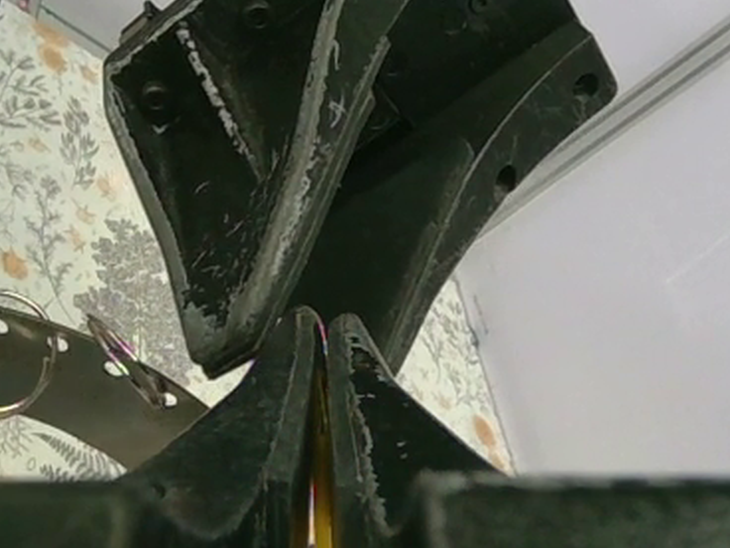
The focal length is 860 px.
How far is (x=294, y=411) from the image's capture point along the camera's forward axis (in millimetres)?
99

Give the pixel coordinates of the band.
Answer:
(84, 404)

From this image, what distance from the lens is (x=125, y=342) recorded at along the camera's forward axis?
0.611 meters

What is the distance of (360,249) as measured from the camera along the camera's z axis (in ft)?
0.653

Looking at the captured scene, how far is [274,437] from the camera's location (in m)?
0.091

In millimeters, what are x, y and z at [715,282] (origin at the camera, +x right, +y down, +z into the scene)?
(366, 8, 916)

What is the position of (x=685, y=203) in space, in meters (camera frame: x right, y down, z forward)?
(0.360, -0.080, 0.979)

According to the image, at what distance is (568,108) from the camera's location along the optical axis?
0.215 m

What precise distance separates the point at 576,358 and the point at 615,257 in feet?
0.420

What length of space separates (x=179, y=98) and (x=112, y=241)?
492mm

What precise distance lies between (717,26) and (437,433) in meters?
1.048

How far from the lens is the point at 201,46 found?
0.187 meters

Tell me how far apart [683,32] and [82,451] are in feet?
2.726

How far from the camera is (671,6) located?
98.0 centimetres

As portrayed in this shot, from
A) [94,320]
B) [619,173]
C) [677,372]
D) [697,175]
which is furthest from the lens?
[619,173]

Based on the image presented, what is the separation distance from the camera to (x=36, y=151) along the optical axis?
650 mm

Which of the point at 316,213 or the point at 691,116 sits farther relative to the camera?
the point at 691,116

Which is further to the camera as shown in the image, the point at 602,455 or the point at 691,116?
the point at 691,116
